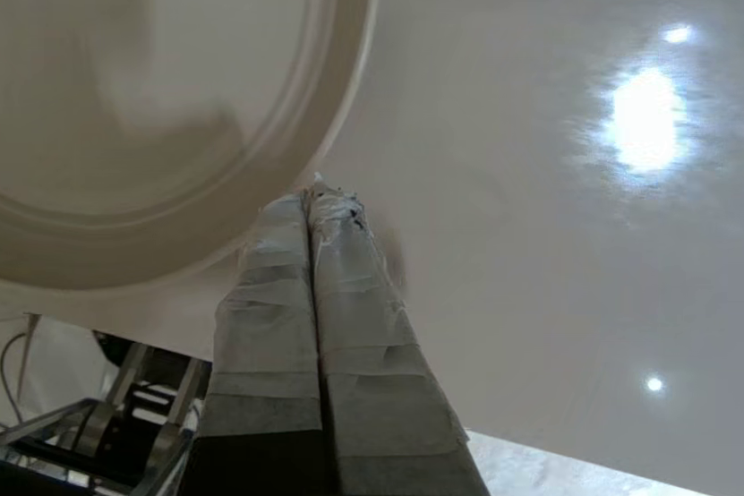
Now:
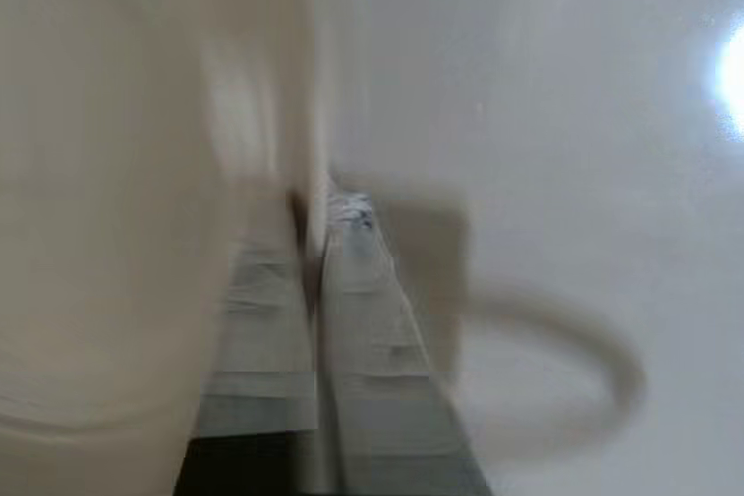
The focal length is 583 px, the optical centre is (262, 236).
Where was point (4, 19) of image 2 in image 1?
out of view
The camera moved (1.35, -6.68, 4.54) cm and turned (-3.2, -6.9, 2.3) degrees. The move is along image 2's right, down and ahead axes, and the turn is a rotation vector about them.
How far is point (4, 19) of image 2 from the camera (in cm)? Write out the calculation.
In image 1: out of view, so can't triangulate
Estimated depth ≈ 17.7 cm
